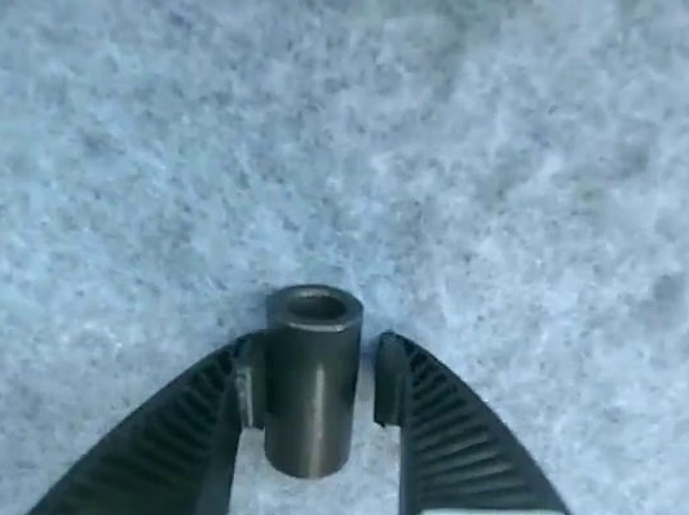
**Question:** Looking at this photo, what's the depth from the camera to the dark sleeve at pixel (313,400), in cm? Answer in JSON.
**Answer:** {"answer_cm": 10.8}

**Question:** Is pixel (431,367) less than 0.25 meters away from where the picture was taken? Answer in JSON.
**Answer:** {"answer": true}

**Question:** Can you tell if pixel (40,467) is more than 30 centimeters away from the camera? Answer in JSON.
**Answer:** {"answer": false}

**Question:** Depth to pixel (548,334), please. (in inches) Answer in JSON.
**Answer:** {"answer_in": 4.6}

